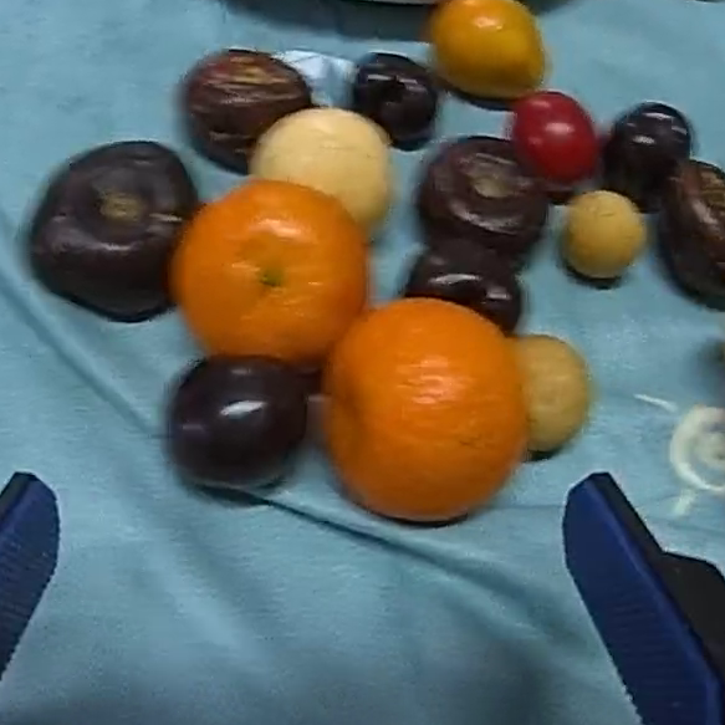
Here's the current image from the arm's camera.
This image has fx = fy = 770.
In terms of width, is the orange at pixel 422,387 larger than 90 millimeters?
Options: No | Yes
No
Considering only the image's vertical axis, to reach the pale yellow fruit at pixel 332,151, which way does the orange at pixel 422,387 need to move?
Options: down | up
up
